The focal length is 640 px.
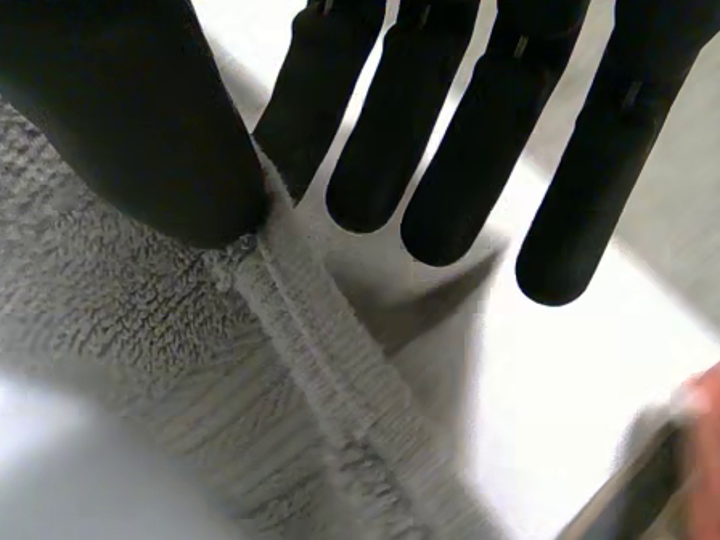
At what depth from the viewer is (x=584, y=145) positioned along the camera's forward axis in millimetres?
119

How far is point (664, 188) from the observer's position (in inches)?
19.64

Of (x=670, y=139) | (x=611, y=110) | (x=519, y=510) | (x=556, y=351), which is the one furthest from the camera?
(x=670, y=139)

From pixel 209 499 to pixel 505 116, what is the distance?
10.7 centimetres

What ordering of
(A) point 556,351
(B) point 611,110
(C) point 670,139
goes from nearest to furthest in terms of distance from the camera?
(B) point 611,110 < (A) point 556,351 < (C) point 670,139

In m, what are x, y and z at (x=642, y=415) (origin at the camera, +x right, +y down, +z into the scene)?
(0.143, 0.074, 0.320)

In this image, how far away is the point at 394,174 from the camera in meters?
0.13

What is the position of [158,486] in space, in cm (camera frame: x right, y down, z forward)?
(-4.5, 4.9, 14.1)

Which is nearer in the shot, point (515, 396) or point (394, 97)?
point (394, 97)

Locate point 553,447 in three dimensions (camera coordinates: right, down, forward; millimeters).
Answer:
(78, 72, 255)

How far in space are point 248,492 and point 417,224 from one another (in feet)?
0.24

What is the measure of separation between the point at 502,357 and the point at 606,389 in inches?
3.03

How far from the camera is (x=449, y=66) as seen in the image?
13.4 cm

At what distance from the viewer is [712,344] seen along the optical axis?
47.7 centimetres

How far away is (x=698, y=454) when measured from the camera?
7.92 inches

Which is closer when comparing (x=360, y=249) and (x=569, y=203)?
(x=569, y=203)

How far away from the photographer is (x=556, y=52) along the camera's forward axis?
12.8 centimetres

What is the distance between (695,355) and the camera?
1.432 feet

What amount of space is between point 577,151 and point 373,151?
40 millimetres

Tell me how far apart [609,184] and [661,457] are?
20.8 centimetres

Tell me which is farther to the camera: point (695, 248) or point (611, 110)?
point (695, 248)

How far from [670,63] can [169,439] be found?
0.423ft

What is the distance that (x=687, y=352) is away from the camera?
0.43 m
